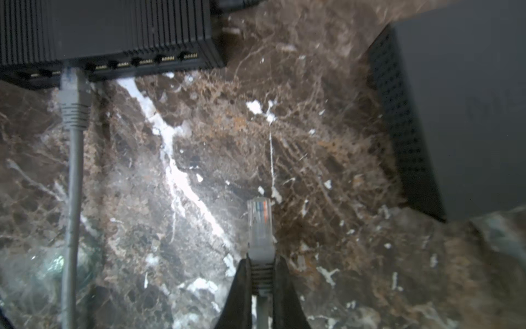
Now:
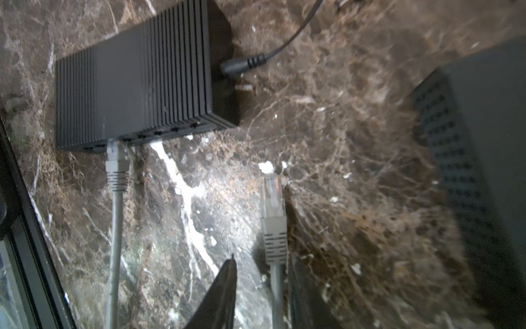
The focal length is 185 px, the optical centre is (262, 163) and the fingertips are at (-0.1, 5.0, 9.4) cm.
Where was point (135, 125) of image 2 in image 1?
[111, 45]
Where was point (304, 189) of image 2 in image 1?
[288, 124]
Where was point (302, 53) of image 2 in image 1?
[286, 7]
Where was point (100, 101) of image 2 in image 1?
[51, 12]
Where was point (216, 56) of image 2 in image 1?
out of view
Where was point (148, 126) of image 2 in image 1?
[130, 47]
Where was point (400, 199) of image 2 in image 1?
[358, 129]
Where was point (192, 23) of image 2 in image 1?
out of view
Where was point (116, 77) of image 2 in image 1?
out of view
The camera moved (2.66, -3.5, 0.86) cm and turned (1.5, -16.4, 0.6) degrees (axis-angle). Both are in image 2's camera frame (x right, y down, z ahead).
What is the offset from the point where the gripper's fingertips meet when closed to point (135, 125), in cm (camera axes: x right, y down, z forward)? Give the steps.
In image 1: (111, 45)
Lens distortion: small
Corrected for the turn = (111, 45) rotated by (-1.5, 16.4, -0.6) degrees = (185, 71)
Parallax in y = 71 - 125 = -54 px
Pixels from centre = 71 - 163 = -92 px
Depth = (focal length · move down - pixels from centre · move ahead) / parallax = (185 · (-3.5) - (-92) · 0.86) / (-54) = (-647.5 - (-79.12)) / (-54) = -568.38 / (-54) = 10.5 cm
Right of the camera ≈ -7.3 cm
Down from the camera ≈ -2.0 cm
From the fingertips = (right, down, depth) - fingertips = (-7.3, -2.0, 10.5) - (-0.1, 5.0, 9.4) = (-7.2, -7.0, 1.1) cm
Between the fingers? no
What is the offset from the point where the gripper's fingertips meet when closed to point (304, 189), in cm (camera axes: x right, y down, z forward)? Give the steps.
In image 1: (288, 124)
Lens distortion: small
Corrected for the turn = (288, 124) rotated by (-1.5, 16.4, -0.6) degrees = (345, 125)
Parallax in y = 125 - 189 = -64 px
Pixels from centre = 125 - 163 = -38 px
Depth = (focal length · move down - pixels from centre · move ahead) / parallax = (185 · (-3.5) - (-38) · 0.86) / (-64) = (-647.5 - (-32.68)) / (-64) = -614.82 / (-64) = 9.6 cm
Right of the camera = (x - centre x) · depth / focal length = (304 - 262) · 9.6 / 185 = 2.2 cm
Down from the camera = (y - centre y) · depth / focal length = (189 - 163) · 9.6 / 185 = 1.3 cm
From the fingertips = (right, down, depth) - fingertips = (2.2, 1.3, 9.6) - (-0.1, 5.0, 9.4) = (2.3, -3.7, 0.2) cm
Between the fingers? no
